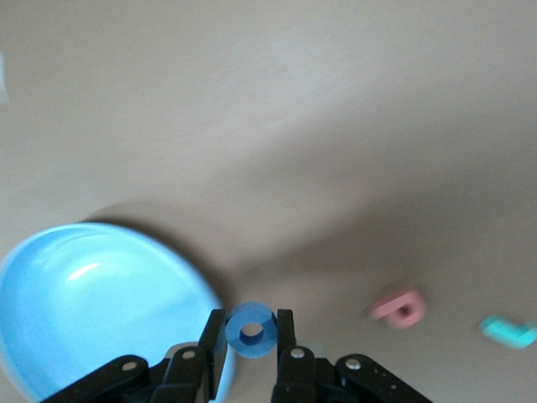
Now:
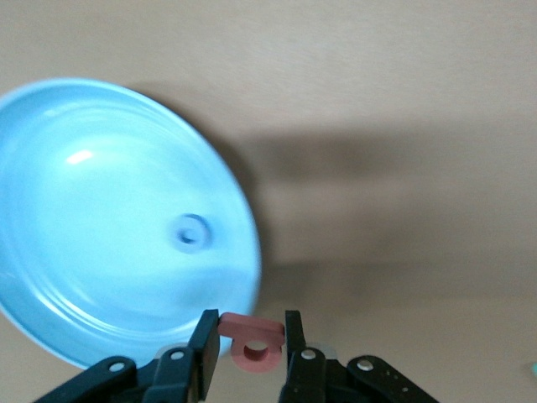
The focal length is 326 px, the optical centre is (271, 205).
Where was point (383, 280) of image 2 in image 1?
[327, 292]
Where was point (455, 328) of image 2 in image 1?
[401, 312]
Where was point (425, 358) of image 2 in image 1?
[390, 344]
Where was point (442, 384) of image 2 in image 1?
[414, 361]
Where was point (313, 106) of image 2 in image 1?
[220, 183]
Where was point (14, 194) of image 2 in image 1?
[38, 317]
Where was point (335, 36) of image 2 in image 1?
[215, 132]
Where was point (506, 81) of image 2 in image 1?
[344, 120]
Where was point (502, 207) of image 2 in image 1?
[388, 207]
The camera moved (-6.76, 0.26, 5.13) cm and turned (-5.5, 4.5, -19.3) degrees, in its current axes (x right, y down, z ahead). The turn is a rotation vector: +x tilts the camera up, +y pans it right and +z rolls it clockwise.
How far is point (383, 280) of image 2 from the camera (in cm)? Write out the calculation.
Same point in image 1: (327, 292)
Lens distortion: small
Without the rotation = (327, 292) rotated by (5.5, -4.5, 19.3) degrees = (275, 268)
Parallax in x = 275 − 383 = -108 px
Pixels from centre = 275 − 271 = 4 px
Depth = (focal length × move right − pixels from centre × move ahead) / parallax = (326 × (-6.76) − 4 × 5.13) / (-108) = (-2203.76 − 20.52) / (-108) = -2224.28 / (-108) = 20.6 cm
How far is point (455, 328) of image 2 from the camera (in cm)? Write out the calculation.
Same point in image 1: (401, 312)
Lens distortion: small
Without the rotation = (401, 312) rotated by (5.5, -4.5, 19.3) degrees = (334, 307)
Parallax in x = 334 − 455 = -121 px
Pixels from centre = 334 − 271 = 63 px
Depth = (focal length × move right − pixels from centre × move ahead) / parallax = (326 × (-6.76) − 63 × 5.13) / (-121) = (-2203.76 − 323.19) / (-121) = -2526.95 / (-121) = 20.9 cm
